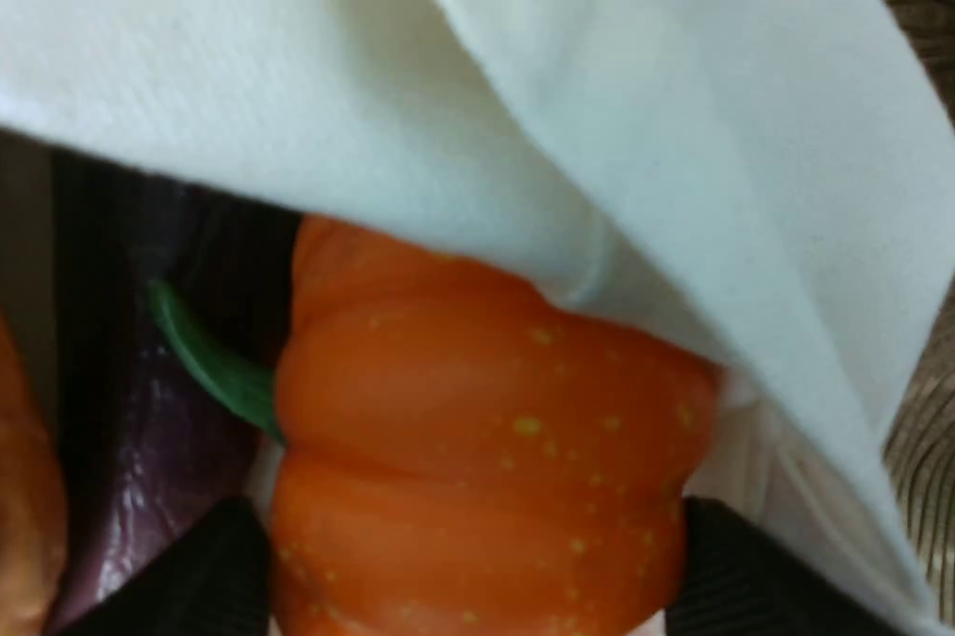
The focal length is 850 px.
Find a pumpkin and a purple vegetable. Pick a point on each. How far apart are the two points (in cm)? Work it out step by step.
Pumpkin: at (496, 425), depth: about 8.6 cm
Purple vegetable: at (139, 452), depth: about 12.5 cm
Difference in the image plane: about 5.1 cm
Depth difference = 12.5 - 8.6 = 3.9 cm
Straight-line distance = sqrt(difference in the image plane^2 + depth difference^2) = sqrt(5.1^2 + 3.9^2) = 6.4 cm
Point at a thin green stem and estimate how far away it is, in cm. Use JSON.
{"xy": [208, 362], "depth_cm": 12.0}
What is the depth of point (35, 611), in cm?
11.1
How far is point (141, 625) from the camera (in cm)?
8.2
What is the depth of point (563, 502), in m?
0.088
